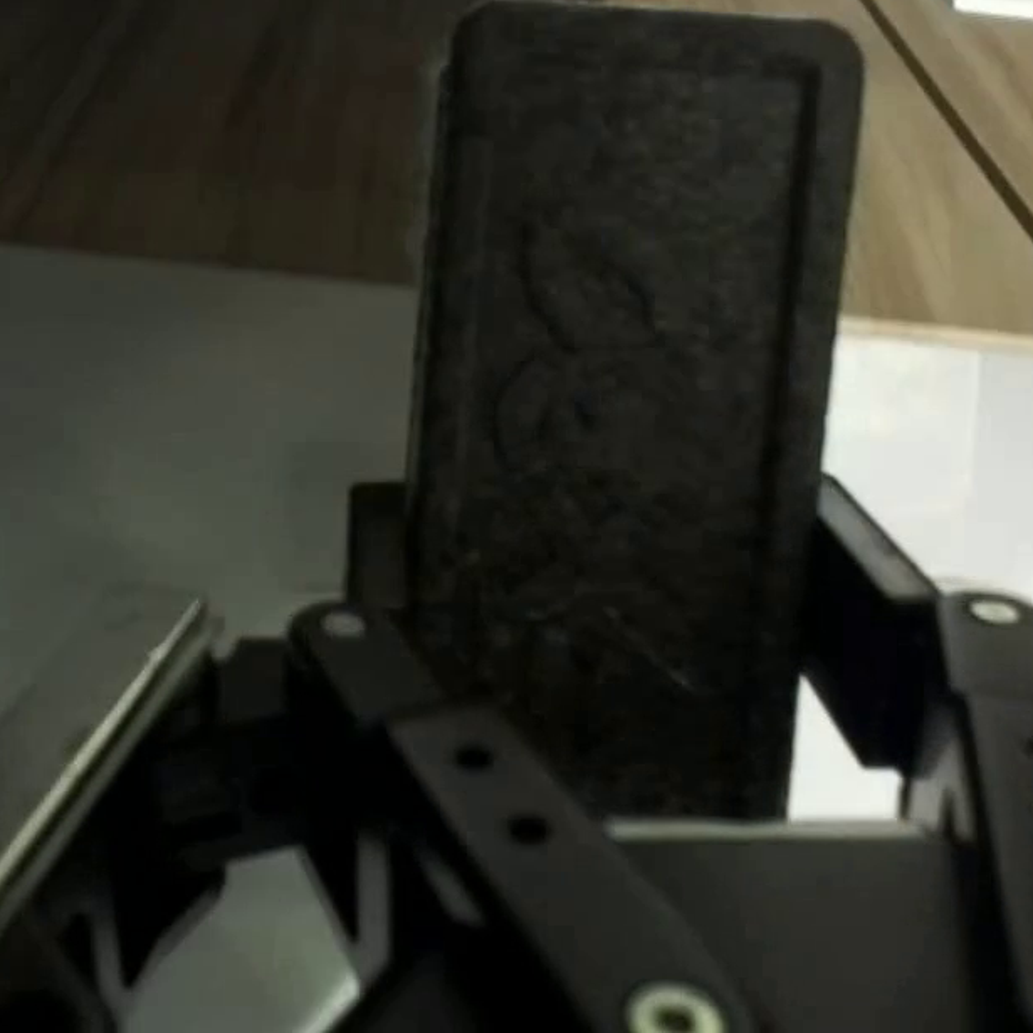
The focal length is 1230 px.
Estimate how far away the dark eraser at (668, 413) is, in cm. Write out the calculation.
True size: about 4.9 cm
Endpoints: (413, 386), (825, 430)
Size in the image = sqrt((825 - 413)^2 + (430 - 386)^2) = 414 px
Depth = focal length * true size / size in the image = 1230 * 4.9 / 414 = 14.6 cm
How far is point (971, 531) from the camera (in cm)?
44.5
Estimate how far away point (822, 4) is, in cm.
71.1
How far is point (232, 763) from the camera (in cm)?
11.5
